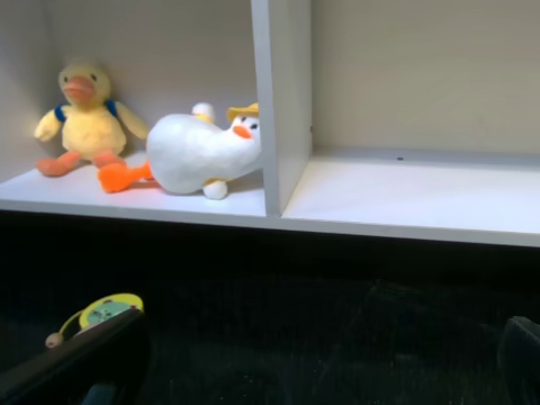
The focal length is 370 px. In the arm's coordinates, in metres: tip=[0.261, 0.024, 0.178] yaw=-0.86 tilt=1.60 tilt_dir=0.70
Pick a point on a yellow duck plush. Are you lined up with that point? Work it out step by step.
Yellow duck plush: at (83, 122)
Going straight down, the gripper lands: below the image
Gap right in the image ≈ -0.277 m
Gap up in the image ≈ 0.332 m
Image right, in the arm's axes = (cos(yaw), sin(yaw)) = (cos(-0.86), sin(-0.86)) = (0.652, -0.758)
Image up, in the arm's axes = (-sin(yaw), cos(yaw)) = (0.758, 0.652)
Move = gap right × image right + gap up × image up = -0.277 × (0.652, -0.758) + 0.332 × (0.758, 0.652) = (0.071, 0.426) m
New position = tip + move = (0.261, 0.024) + (0.071, 0.426) = (0.332, 0.450) m
Length of the move = √(0.071² + 0.426²) = 0.432 m
Lined up (within 0.02 m)? 0.432 ≥ 0.02, so no
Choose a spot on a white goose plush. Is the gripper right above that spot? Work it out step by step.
White goose plush: at (198, 152)
Going straight down, the gripper lands: below the image
Gap right in the image ≈ -0.119 m
Gap up in the image ≈ 0.244 m
Image right, in the arm's axes = (cos(yaw), sin(yaw)) = (cos(-0.86), sin(-0.86)) = (0.652, -0.758)
Image up, in the arm's axes = (-sin(yaw), cos(yaw)) = (0.758, 0.652)
Move = gap right × image right + gap up × image up = -0.119 × (0.652, -0.758) + 0.244 × (0.758, 0.652) = (0.107, 0.249) m
New position = tip + move = (0.261, 0.024) + (0.107, 0.249) = (0.368, 0.273) m
Length of the move = √(0.107² + 0.249²) = 0.271 m
Lined up (within 0.02 m)? 0.271 ≥ 0.02, so no
